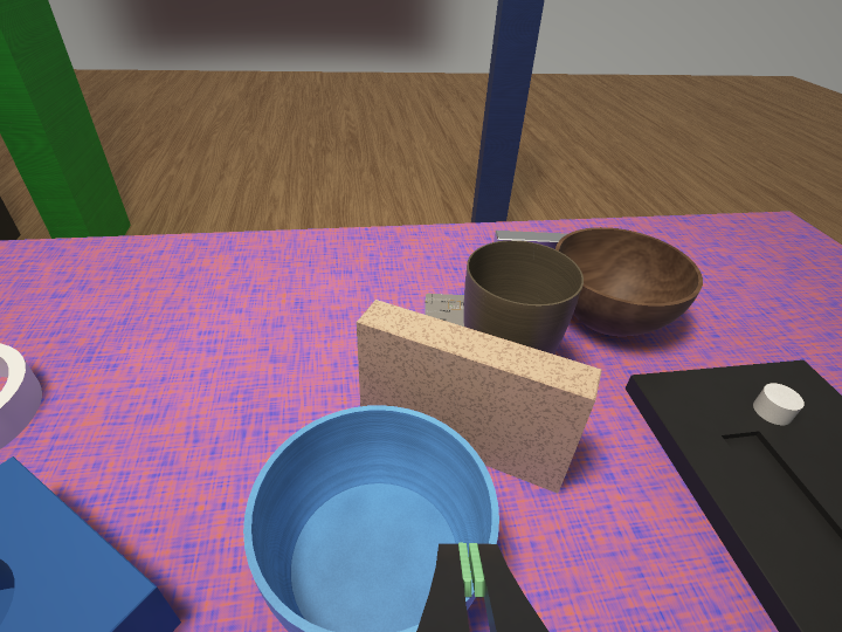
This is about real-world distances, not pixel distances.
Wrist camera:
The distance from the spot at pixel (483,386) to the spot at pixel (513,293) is 4.2 in.
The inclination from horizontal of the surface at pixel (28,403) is 90°.
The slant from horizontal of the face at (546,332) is 87°.
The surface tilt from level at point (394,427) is 86°.
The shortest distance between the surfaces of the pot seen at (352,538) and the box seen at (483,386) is 1.0 in.
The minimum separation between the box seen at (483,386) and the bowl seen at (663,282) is 4.1 in.
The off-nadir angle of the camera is 51°.
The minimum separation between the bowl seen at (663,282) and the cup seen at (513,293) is 1.4 in.
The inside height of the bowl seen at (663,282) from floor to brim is 2.1 in.
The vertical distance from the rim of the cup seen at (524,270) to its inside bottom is 3.7 in.
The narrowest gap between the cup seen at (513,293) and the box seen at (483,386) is 0.6 in.
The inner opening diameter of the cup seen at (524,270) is 2.7 in.
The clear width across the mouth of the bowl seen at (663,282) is 4.1 in.
